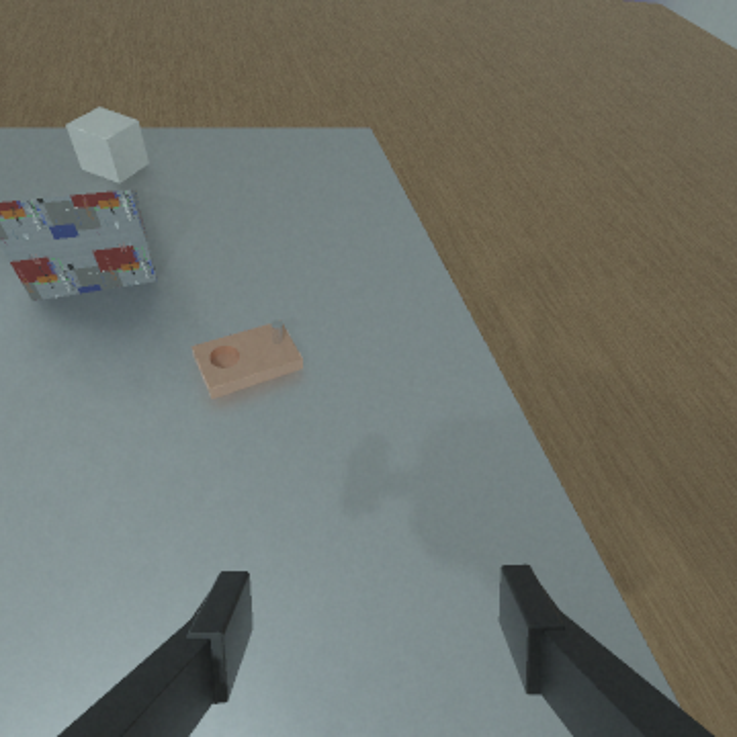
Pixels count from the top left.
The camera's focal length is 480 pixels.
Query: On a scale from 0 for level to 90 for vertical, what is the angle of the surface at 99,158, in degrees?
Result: 90 degrees
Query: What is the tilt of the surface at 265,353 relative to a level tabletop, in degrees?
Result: 1 degree
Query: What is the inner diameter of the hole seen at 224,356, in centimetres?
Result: 2.2 centimetres
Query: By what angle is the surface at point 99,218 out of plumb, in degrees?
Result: 0 degrees
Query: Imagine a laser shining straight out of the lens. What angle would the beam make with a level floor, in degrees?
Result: 52 degrees
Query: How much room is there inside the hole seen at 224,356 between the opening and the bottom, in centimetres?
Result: 0.9 centimetres
